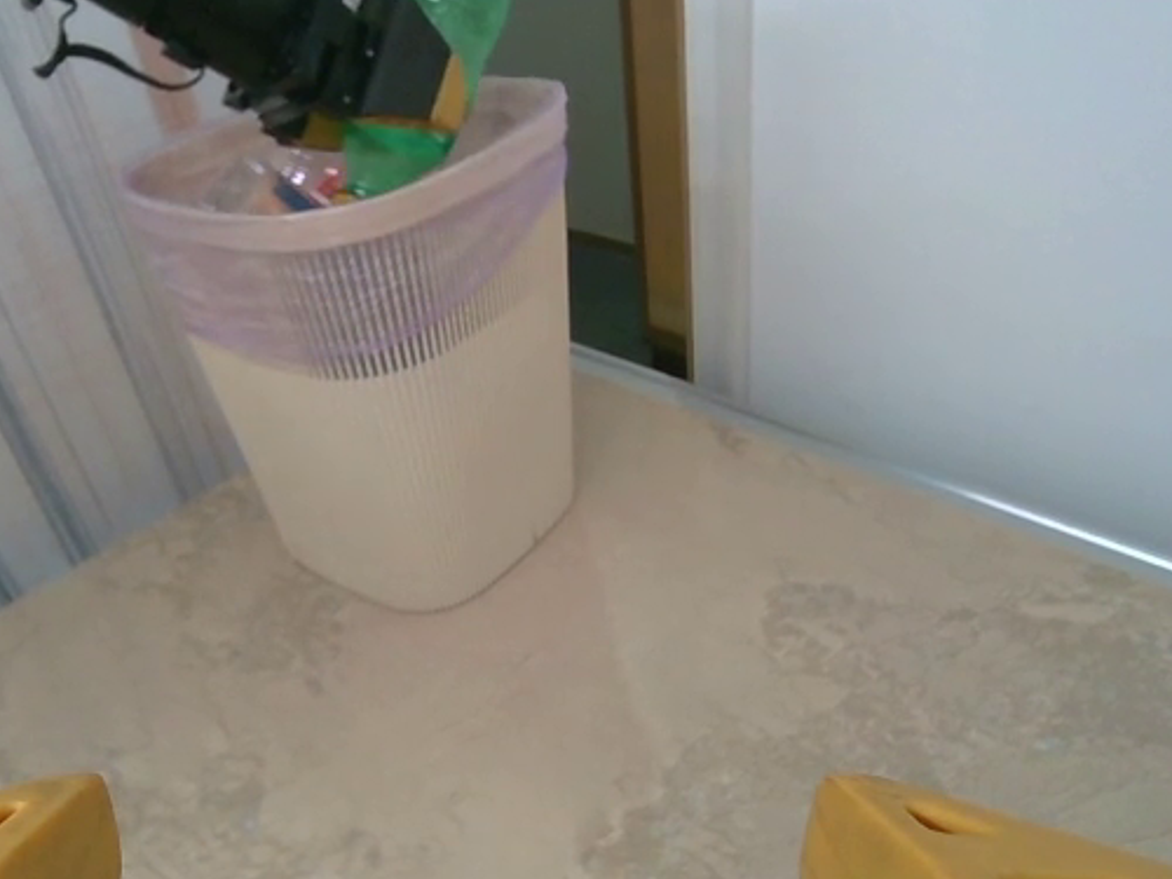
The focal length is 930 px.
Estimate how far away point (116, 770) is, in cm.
58.7
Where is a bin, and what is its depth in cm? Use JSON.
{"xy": [378, 338], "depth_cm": 51.6}
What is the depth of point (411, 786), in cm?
53.8
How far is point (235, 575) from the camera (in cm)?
72.8
